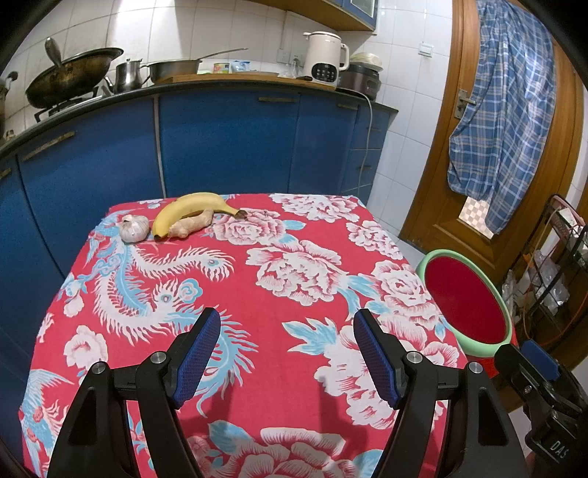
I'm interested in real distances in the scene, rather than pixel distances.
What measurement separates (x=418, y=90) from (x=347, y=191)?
0.766 metres

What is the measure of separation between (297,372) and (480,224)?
1331 millimetres

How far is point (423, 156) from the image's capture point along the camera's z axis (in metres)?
1.056

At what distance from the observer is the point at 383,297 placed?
0.908 ft

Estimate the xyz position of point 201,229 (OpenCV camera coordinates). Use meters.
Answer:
(-0.141, -0.036, 0.349)

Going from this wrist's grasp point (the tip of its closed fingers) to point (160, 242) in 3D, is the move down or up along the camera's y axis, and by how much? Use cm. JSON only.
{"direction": "up", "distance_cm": 4.9}

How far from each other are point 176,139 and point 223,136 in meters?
0.140

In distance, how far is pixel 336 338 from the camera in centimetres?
22.5

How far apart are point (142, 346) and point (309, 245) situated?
26.6cm

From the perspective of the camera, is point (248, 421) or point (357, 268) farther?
point (357, 268)

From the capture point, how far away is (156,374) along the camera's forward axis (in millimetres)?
60

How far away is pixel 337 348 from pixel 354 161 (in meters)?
1.071

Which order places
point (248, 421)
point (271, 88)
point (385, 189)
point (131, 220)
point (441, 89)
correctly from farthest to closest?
point (385, 189)
point (441, 89)
point (271, 88)
point (131, 220)
point (248, 421)

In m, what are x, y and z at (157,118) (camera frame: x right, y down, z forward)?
(-0.314, -0.318, 0.406)

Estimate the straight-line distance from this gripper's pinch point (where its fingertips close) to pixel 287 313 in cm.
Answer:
12.0

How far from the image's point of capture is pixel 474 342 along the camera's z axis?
0.746 ft

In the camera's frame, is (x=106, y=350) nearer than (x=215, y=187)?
Yes

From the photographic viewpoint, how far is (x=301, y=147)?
2.573 ft

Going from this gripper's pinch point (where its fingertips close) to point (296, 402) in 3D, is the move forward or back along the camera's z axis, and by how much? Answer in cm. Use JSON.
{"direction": "forward", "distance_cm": 3.9}

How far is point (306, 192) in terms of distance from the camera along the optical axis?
95.3 cm

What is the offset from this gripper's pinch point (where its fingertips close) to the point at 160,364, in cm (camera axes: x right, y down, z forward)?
(-4.7, 0.6, -6.5)

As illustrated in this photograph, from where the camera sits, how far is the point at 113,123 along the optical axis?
331 mm

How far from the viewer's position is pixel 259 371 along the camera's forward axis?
19.0 cm

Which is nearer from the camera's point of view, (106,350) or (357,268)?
(106,350)

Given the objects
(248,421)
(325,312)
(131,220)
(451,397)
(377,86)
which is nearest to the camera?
(451,397)

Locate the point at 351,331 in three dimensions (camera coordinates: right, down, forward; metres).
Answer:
(0.068, 0.088, 0.234)

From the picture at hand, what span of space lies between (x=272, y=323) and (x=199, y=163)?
511mm
